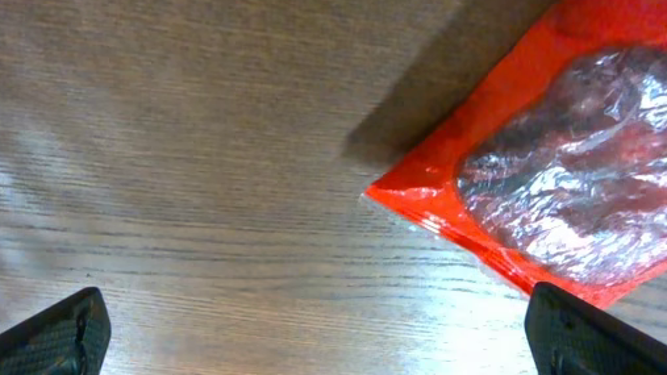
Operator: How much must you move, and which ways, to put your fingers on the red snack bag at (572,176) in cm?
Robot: right by 8.4 cm, up by 0.5 cm, forward by 5.3 cm
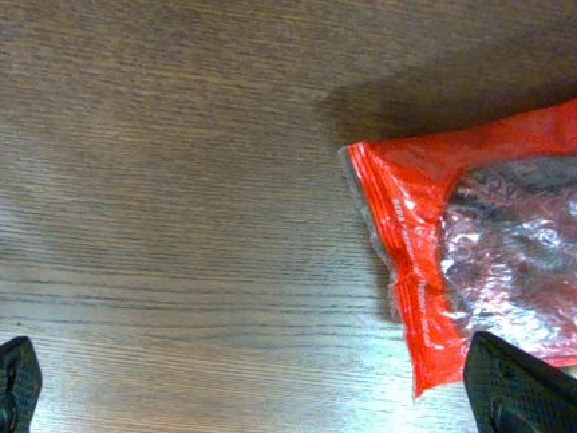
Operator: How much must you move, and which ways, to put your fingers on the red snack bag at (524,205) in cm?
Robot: right by 8.6 cm, up by 1.2 cm, forward by 5.2 cm
